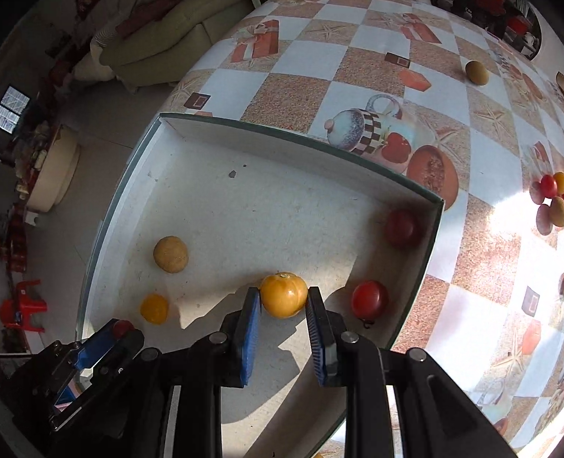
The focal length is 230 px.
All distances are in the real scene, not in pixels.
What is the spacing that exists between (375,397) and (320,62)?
245mm

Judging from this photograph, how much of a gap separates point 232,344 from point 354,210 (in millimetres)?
103

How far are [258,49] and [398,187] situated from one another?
8.64 inches

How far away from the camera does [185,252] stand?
14.3cm

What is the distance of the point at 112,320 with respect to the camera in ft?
0.455

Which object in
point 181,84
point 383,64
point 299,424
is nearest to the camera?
point 299,424

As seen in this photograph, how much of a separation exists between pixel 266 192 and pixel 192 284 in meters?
0.082

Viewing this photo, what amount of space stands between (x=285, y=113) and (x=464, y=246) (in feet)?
0.544

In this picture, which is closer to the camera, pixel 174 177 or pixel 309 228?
pixel 309 228

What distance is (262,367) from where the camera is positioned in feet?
0.413

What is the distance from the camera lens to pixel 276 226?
0.474 ft

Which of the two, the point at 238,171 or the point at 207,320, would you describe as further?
the point at 238,171

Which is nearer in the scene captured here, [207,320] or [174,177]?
[207,320]

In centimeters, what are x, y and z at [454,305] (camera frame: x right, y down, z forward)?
(11.1, 4.8, 10.9)

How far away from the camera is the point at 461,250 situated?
116mm

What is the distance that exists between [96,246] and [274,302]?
153 millimetres

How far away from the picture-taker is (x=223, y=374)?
6.6 centimetres

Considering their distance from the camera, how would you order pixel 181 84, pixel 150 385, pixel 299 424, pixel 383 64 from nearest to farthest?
pixel 150 385 < pixel 299 424 < pixel 383 64 < pixel 181 84

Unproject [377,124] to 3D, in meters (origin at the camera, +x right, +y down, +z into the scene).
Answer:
(0.072, -0.079, 0.148)

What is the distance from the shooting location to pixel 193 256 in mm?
153

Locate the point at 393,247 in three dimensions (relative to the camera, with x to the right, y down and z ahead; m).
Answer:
(0.066, 0.011, 0.125)

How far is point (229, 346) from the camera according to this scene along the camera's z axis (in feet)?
0.245

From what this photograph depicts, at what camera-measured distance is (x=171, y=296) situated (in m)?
0.150
